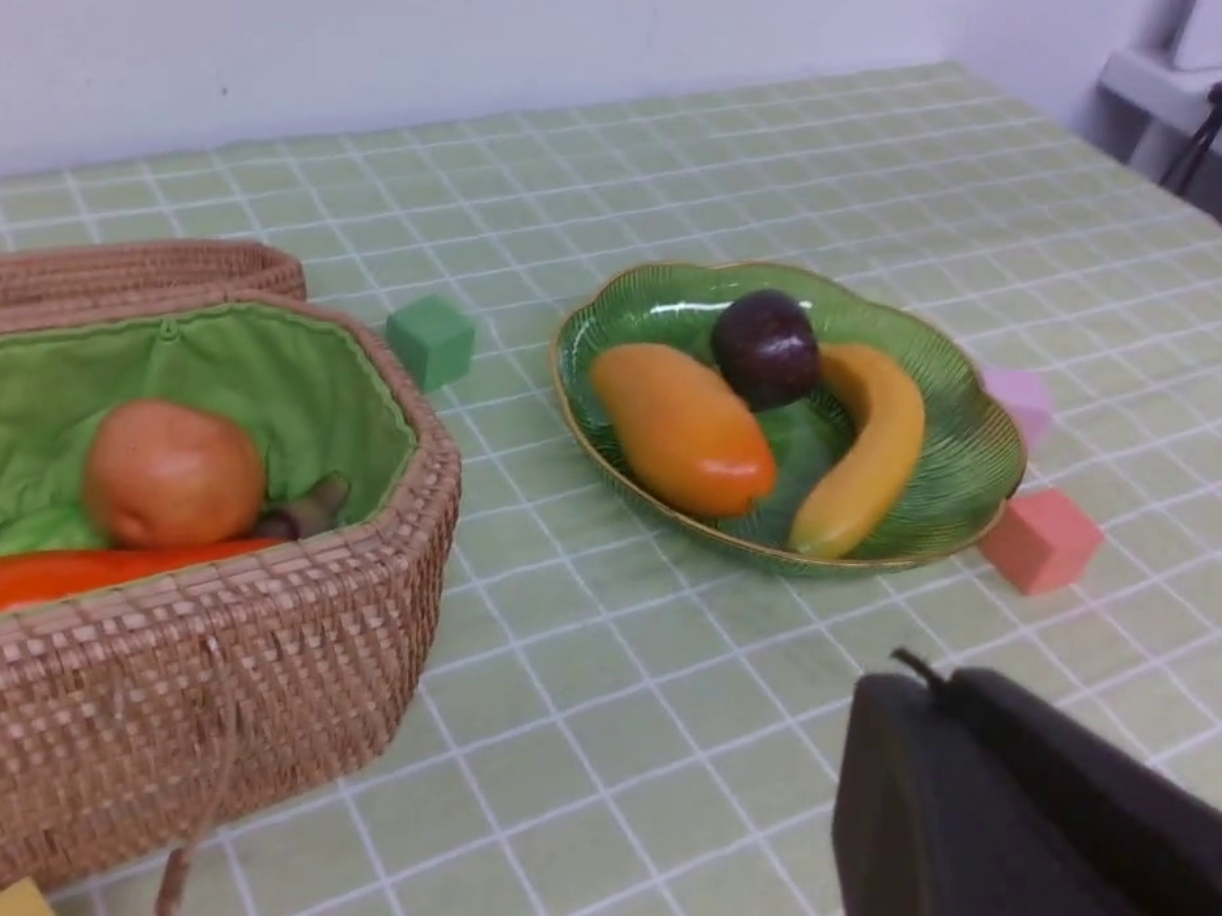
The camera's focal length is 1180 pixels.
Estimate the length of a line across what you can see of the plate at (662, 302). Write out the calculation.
Actual size ≈ 24.2 cm
Edge pixels: (574, 312), (996, 520)
Size in pixels = sqrt((996 - 574)^2 + (520 - 312)^2) = 470 px
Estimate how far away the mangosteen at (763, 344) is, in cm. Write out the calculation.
Actual size ≈ 6.2 cm
Edge pixels: (740, 297), (792, 400)
Size in pixels = sqrt((792 - 740)^2 + (400 - 297)^2) = 115 px
Depth = focal length * actual size / size in pixels = 1180 * 6.2 / 115 = 63.6 cm
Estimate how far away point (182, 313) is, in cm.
46.7
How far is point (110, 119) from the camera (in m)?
0.78
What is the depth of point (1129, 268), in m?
0.87
